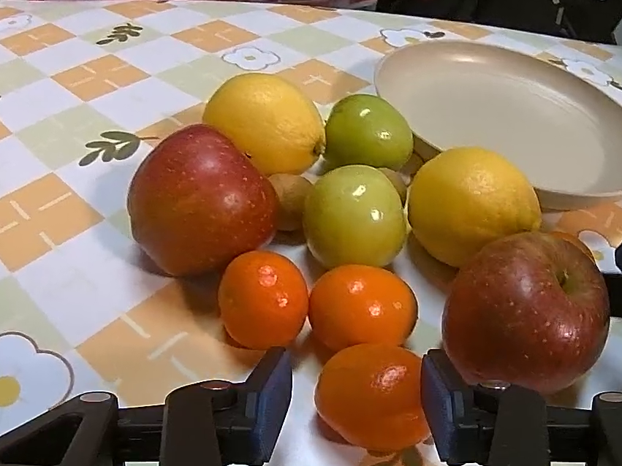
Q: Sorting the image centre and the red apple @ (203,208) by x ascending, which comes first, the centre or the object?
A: the object
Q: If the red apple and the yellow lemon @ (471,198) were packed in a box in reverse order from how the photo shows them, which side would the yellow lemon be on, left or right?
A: left
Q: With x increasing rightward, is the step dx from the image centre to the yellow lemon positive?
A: yes
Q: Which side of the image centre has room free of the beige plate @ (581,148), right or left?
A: left
